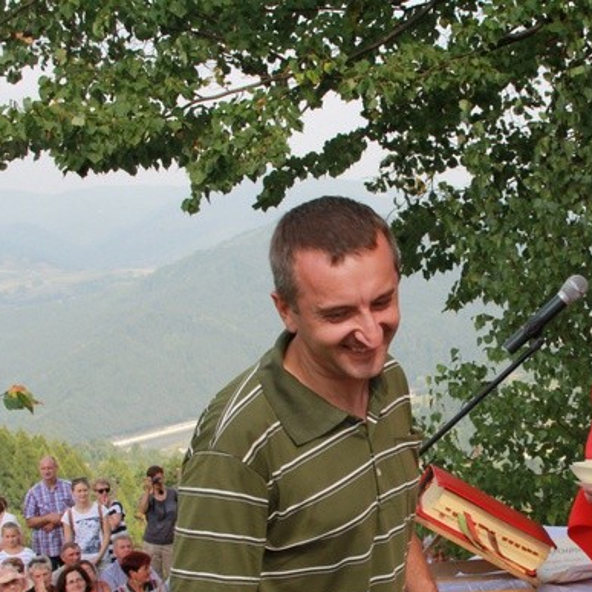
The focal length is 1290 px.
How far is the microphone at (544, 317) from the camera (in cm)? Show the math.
Edge pixels: (509, 354), (585, 277)
Actual size across the view ~ 29.8 cm
Size in the image = sqrt((585 - 509)**2 + (354 - 277)**2) = 108 px
Depth = focal length * actual size / size in the image = 1290 * 29.8 / 108 = 355.9 cm
